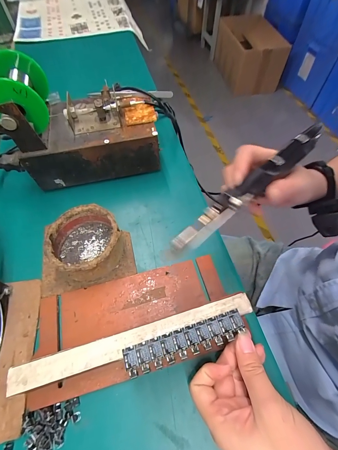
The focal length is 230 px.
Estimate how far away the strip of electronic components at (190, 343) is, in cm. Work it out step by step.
Edge pixels: (124, 365), (244, 323)
Actual span across the view ~ 11.1 cm
Apparent span = sqrt((244 - 124)**2 + (365 - 323)**2) = 127 px
Distance from the camera = focal length * actual span / apparent span = 230 * 11.1 / 127 = 20.1 cm
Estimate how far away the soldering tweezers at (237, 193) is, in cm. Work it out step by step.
Edge pixels: (167, 254), (321, 131)
Actual span across the view ~ 18.0 cm
Apparent span = sqrt((321 - 167)**2 + (254 - 131)**2) = 197 px
Distance from the camera = focal length * actual span / apparent span = 230 * 18.0 / 197 = 21.0 cm
